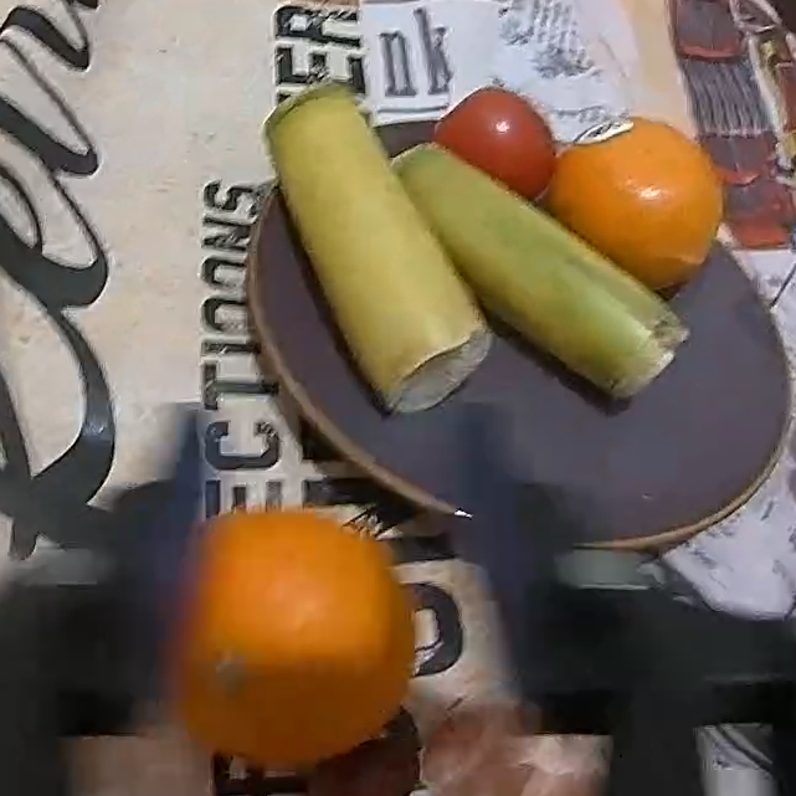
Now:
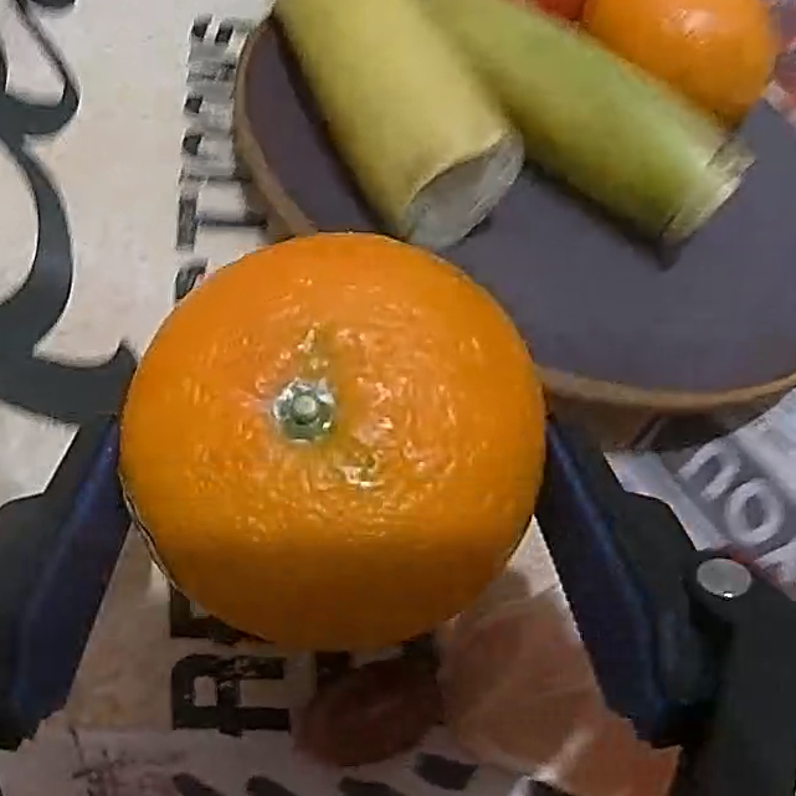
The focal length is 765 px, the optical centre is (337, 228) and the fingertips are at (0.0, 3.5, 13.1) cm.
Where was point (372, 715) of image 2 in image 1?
[367, 780]
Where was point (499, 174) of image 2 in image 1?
[472, 353]
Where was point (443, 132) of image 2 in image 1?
[424, 330]
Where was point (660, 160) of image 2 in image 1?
[606, 335]
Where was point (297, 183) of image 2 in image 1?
[300, 366]
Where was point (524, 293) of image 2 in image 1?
[494, 446]
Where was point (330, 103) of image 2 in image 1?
[330, 286]
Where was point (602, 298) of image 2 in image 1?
[556, 452]
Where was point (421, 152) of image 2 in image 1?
[406, 347]
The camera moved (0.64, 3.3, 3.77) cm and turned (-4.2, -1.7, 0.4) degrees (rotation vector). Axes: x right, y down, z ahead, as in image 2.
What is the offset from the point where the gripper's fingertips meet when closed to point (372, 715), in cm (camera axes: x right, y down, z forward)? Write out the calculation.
Match in image 1: (367, 780)
Lens distortion: too large to triangulate
Depth by eye: about 12.4 cm
Right of the camera: about 0.7 cm
Down from the camera: about 9.3 cm
From the fingertips = (right, down, depth) - fingertips = (0.7, 9.3, 12.4) - (0.0, 3.5, 13.1) = (0.7, 5.8, -0.7) cm
Between the fingers? no
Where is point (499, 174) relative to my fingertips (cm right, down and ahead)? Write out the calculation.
Match in image 1: (472, 353)
Lens distortion: small
Corrected for the turn = (472, 353) rotated by (4.2, 1.7, -0.4) degrees = (495, 296)
Disparity in y = 296 - 174 = 122 px
Pixels from centre = 296 - 228 = 68 px
Depth = (focal length * move down - pixels from centre * move ahead) / disparity = (765 * 3.3 - 68 * 3.77) / 122 = (2524.5 - 256.36) / 122 = 2268.14 / 122 = 18.6 cm
Right of the camera = (x - centre x) * depth / focal length = (499 - 337) * 18.6 / 765 = 3.9 cm
Down from the camera = (y - centre y) * depth / focal length = (174 - 228) * 18.6 / 765 = -1.3 cm
From the fingertips = (right, down, depth) - fingertips = (3.9, -1.3, 18.6) - (0.0, 3.5, 13.1) = (3.9, -4.8, 5.5) cm
Between the fingers? no
